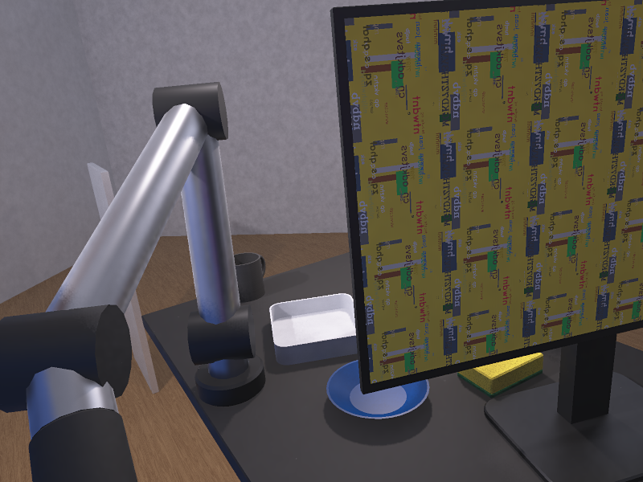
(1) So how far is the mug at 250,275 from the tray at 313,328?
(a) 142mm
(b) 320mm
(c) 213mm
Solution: c
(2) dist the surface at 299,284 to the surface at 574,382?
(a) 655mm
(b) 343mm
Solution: a
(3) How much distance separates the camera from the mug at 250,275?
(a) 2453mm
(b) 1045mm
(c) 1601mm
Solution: b
